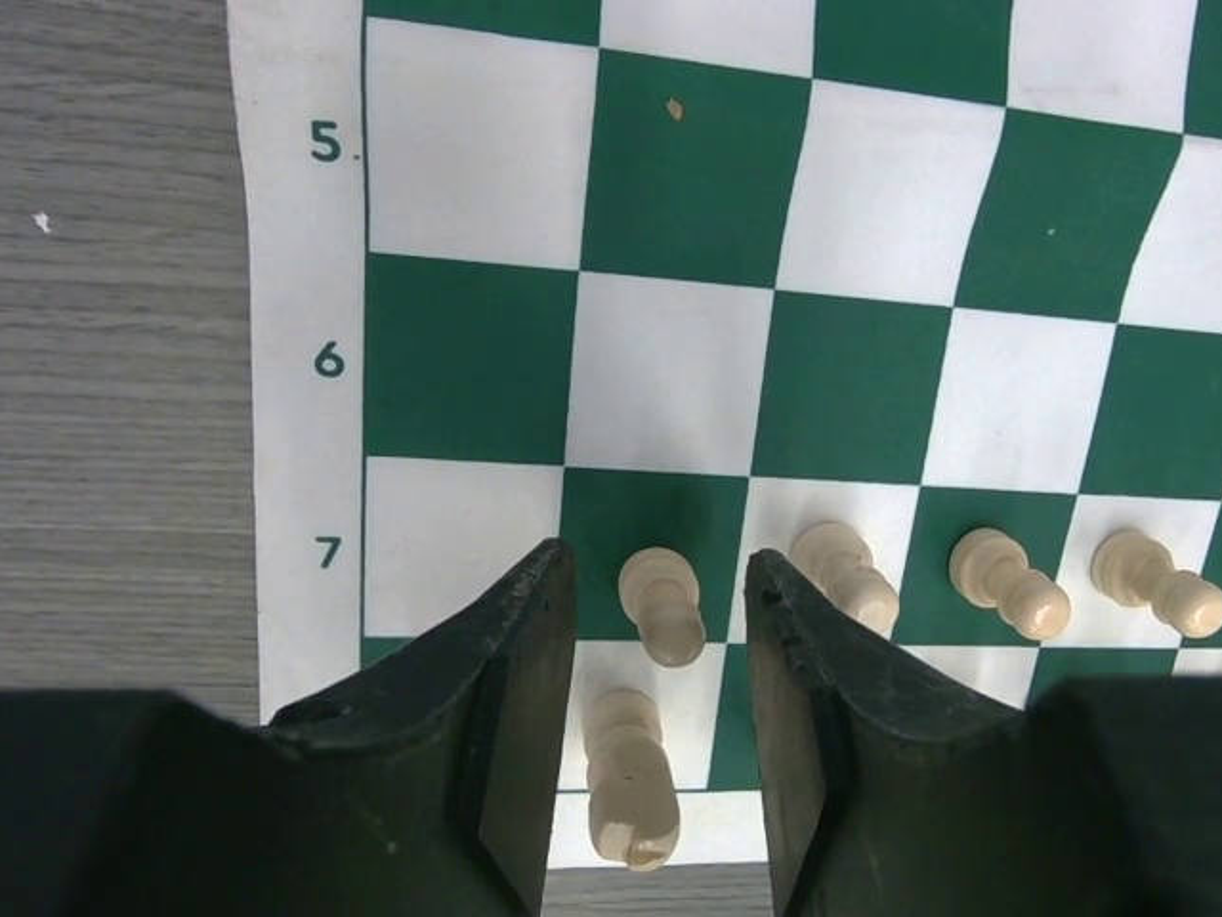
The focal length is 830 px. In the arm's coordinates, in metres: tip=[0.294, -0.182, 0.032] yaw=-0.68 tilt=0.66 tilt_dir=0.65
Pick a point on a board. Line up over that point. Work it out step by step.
Board: pixel (915, 268)
Spot straight below the gripper: (641, 534)
Gap right in the picture ≈ 0.052 m
Gap up in the picture ≈ 0.051 m
Picture right, in the arm's axes = (cos(yaw), sin(yaw)) = (cos(-0.68), sin(-0.68)) = (0.778, -0.629)
Picture up, in the arm's axes = (-sin(yaw), cos(yaw)) = (0.629, 0.778)
Move = gap right × picture right + gap up × picture up = 0.052 × (0.778, -0.629) + 0.051 × (0.629, 0.778) = (0.073, 0.007) m
New position = tip + move = (0.294, -0.182) + (0.073, 0.007) = (0.367, -0.175) m
Length of the move = √(0.073² + 0.007²) = 0.073 m
Lined up before moving (within 0.02 m)? 0.073 ≥ 0.02, so no
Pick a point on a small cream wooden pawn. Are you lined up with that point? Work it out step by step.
Small cream wooden pawn: pixel (999, 583)
Spot straight below the gripper: (641, 534)
Gap right in the picture ≈ 0.070 m
Gap up in the picture ≈ -0.010 m
Picture right, in the arm's axes = (cos(yaw), sin(yaw)) = (cos(-0.68), sin(-0.68)) = (0.778, -0.629)
Picture up, in the arm's axes = (-sin(yaw), cos(yaw)) = (0.629, 0.778)
Move = gap right × picture right + gap up × picture up = 0.070 × (0.778, -0.629) + (-0.010) × (0.629, 0.778) = (0.048, -0.052) m
New position = tip + move = (0.294, -0.182) + (0.048, -0.052) = (0.342, -0.234) m
Length of the move = √(0.048² + (-0.052)²) = 0.071 m
Lined up (within 0.02 m)? 0.071 ≥ 0.02, so no
